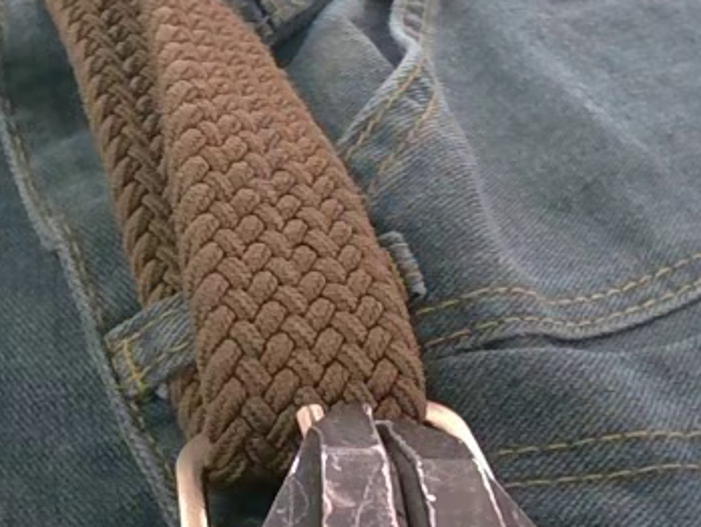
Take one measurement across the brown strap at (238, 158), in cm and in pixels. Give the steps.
Actual size ≈ 3.5 cm
Opposite edges: (114, 194), (323, 134)
Size in the image = sqrt((323 - 114)^2 + (194 - 134)^2) = 217 px
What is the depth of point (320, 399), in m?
0.098
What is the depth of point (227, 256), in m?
0.107
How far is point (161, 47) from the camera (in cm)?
12.9
